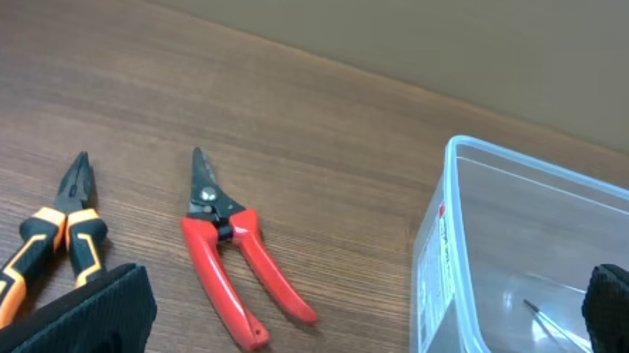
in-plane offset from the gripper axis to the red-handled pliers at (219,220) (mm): left by 103 and down by 121
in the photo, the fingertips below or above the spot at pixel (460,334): above
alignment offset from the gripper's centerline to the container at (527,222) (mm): right by 118 and down by 149
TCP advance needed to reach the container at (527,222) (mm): 210
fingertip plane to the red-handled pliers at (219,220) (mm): 177
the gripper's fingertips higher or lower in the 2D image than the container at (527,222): lower
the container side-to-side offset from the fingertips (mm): right by 118
